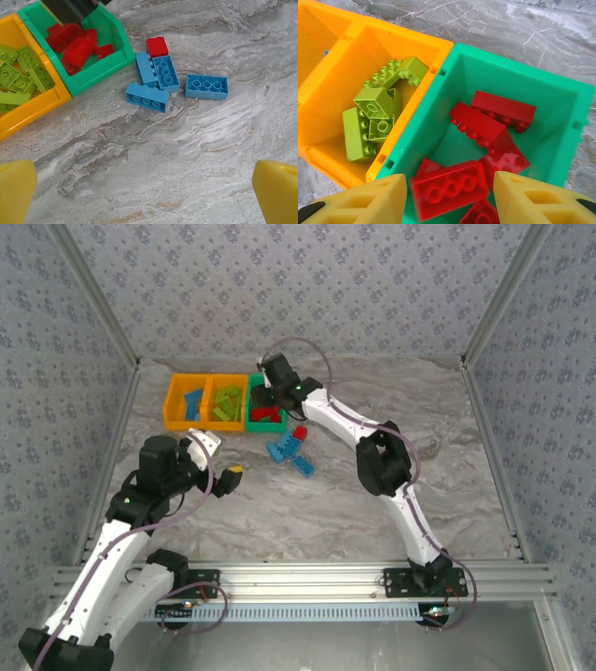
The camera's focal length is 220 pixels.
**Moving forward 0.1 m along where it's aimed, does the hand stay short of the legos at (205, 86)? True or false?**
True.

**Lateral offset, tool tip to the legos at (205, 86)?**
Right 0.10 m.

